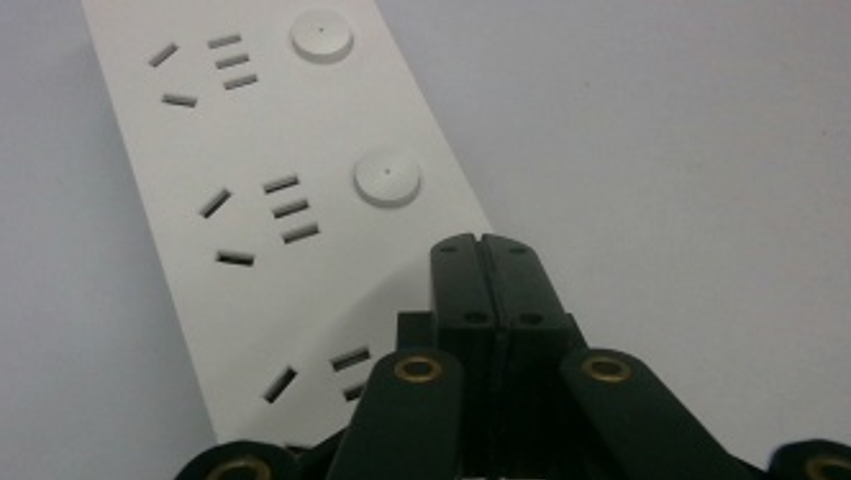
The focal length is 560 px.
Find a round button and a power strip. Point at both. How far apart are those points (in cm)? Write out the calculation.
Round button: at (319, 32), depth ≈ 13.7 cm
Power strip: at (296, 170), depth ≈ 12.4 cm
Gap across the image ≈ 3.8 cm
Depth gap = 13.7 − 12.4 = 1.3 cm
Distance = √(gap across the image² + depth gap²) = √(3.8² + 1.3²) = 4.0 cm
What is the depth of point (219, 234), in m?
0.12
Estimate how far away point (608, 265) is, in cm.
15.9
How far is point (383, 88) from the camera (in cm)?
13.5
